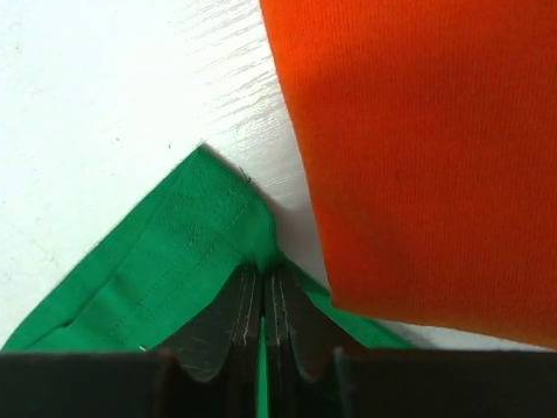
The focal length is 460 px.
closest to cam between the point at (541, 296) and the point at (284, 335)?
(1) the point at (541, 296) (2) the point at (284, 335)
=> 2
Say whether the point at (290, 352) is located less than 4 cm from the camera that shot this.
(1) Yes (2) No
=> 2
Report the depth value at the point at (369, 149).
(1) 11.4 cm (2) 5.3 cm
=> 1
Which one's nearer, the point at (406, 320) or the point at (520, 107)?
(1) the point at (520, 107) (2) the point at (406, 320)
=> 1
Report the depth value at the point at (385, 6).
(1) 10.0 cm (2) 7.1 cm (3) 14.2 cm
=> 1
